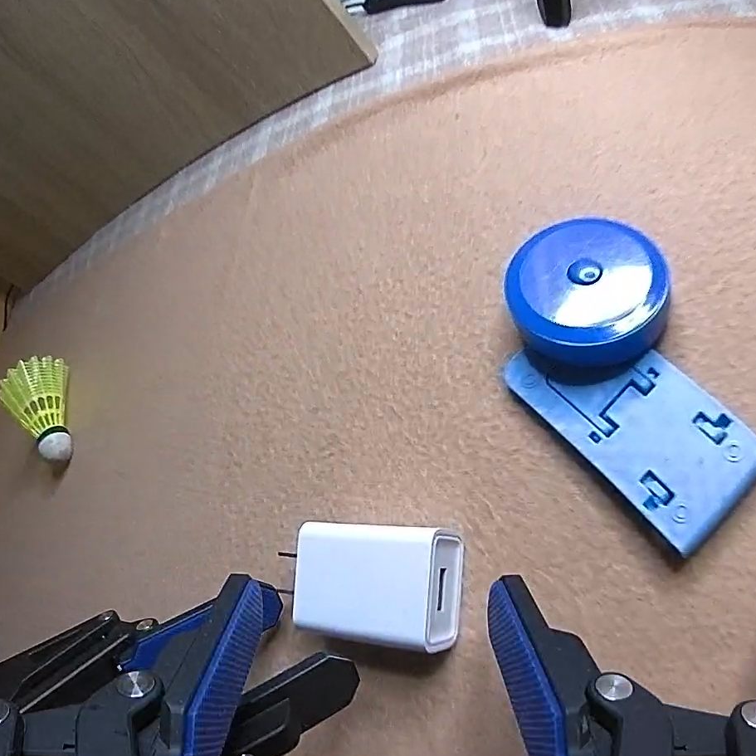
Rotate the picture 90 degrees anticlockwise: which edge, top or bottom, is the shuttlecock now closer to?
bottom

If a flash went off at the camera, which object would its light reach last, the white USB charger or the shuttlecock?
the shuttlecock

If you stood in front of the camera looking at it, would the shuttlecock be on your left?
no

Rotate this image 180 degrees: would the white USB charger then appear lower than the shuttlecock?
no

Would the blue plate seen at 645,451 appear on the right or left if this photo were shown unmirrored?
right

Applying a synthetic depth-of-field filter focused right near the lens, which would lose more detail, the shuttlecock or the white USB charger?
the shuttlecock

